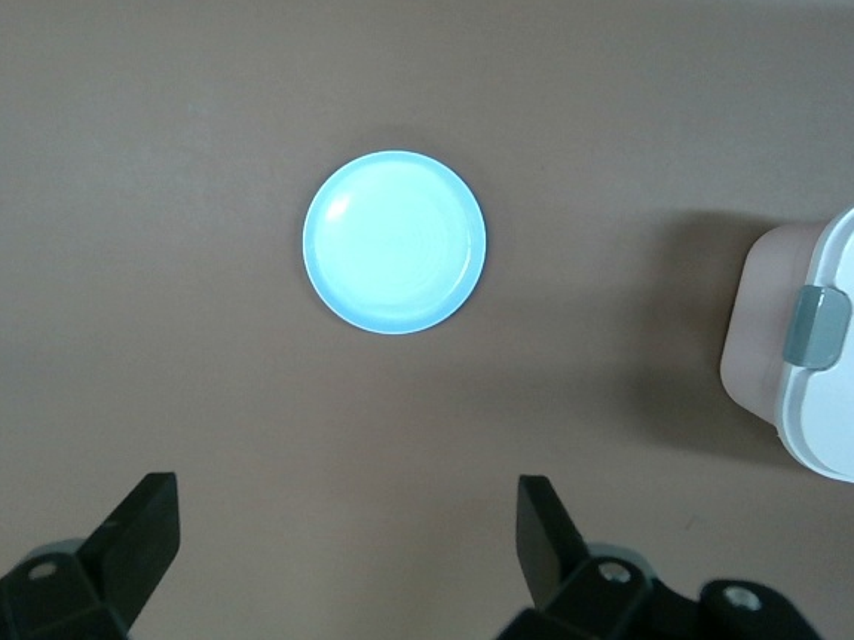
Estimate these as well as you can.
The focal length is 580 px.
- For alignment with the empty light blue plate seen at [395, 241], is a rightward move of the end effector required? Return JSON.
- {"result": true}
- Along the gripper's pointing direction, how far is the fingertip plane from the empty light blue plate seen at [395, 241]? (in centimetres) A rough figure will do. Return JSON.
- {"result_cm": 44}
